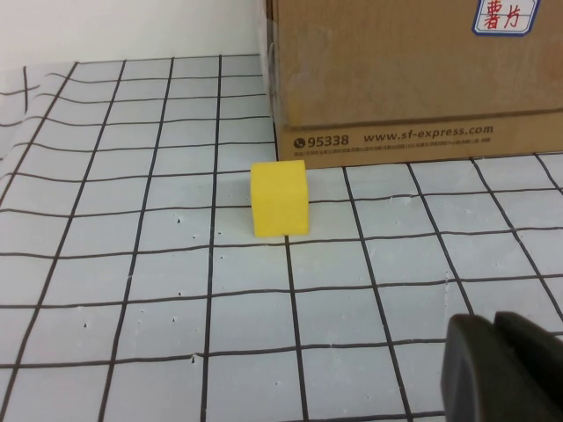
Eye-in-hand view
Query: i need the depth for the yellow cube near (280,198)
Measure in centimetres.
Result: 33.0 cm
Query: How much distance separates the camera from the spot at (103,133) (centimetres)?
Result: 45.3 cm
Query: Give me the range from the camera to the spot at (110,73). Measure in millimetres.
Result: 536 mm
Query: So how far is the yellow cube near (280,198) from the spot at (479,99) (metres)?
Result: 0.160 m
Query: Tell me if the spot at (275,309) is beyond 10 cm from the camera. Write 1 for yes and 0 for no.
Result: 1
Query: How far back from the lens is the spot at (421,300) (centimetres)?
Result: 30.7 cm
